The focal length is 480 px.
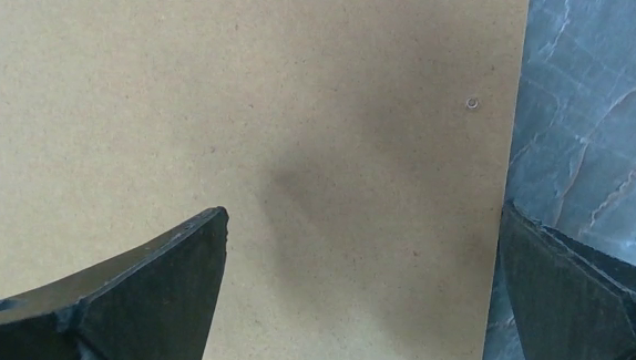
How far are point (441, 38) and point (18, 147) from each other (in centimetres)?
18.7

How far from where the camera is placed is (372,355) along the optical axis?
0.536 feet

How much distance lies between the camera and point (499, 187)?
5.82 inches

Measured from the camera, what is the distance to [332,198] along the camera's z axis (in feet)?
0.553

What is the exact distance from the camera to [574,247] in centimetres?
10.1

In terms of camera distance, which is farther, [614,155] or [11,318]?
[614,155]

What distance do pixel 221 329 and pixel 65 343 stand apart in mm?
115

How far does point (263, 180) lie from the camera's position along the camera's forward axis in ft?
0.585

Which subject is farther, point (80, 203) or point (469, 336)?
point (80, 203)

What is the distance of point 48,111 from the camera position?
0.709ft

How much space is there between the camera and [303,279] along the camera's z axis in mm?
173

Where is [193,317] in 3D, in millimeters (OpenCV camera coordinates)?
(-30, 34, 124)

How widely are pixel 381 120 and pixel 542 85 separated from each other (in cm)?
5.3

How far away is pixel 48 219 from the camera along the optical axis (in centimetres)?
21.6

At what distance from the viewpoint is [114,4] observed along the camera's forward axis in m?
0.203

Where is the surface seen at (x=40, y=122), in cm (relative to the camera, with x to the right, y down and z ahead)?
(-11.8, -2.5, 21.7)

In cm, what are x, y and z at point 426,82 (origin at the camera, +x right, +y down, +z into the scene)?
(3.6, -3.3, 15.6)

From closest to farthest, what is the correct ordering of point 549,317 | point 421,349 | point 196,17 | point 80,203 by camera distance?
1. point 549,317
2. point 421,349
3. point 196,17
4. point 80,203

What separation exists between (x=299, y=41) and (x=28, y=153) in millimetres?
133

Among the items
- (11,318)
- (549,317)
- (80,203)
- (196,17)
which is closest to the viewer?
(11,318)

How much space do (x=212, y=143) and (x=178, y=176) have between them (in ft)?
0.063

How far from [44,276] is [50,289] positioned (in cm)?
14.4

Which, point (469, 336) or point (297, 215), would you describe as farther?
point (297, 215)
